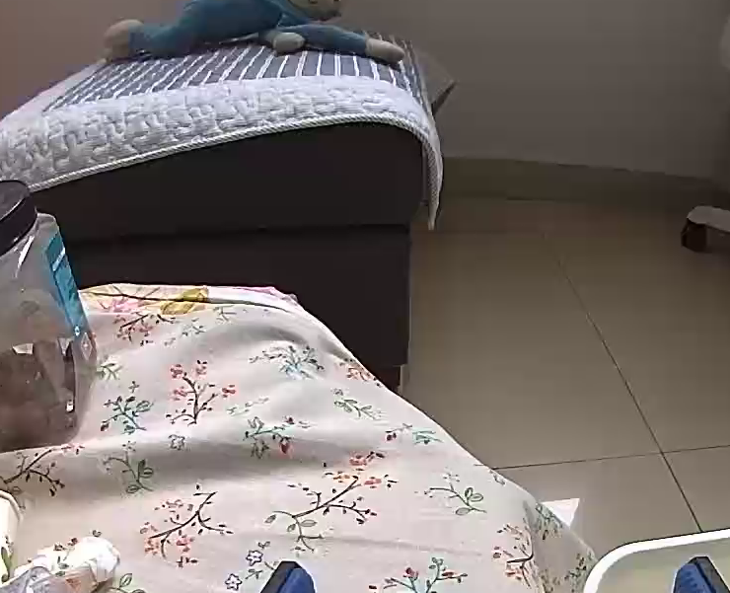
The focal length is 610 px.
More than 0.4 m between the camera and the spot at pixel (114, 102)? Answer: yep
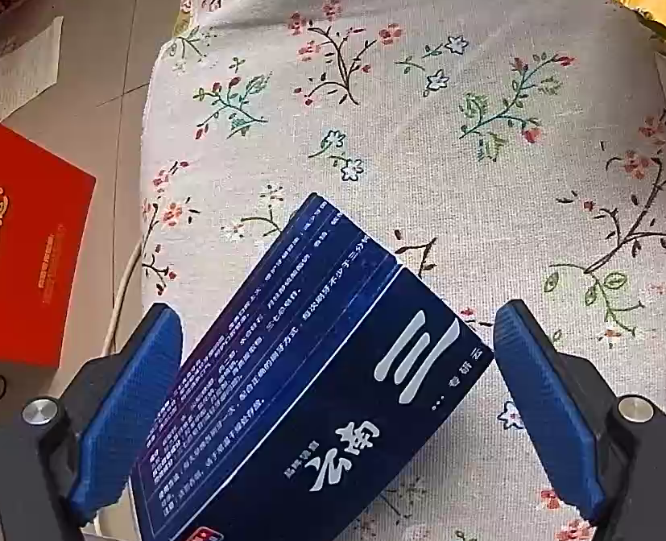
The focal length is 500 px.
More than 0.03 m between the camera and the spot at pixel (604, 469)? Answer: yep
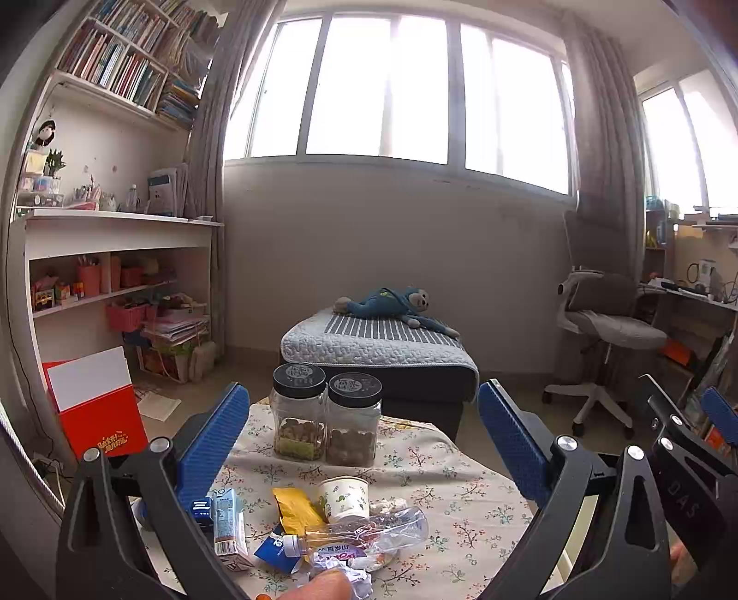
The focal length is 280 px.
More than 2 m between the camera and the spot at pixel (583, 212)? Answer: nope
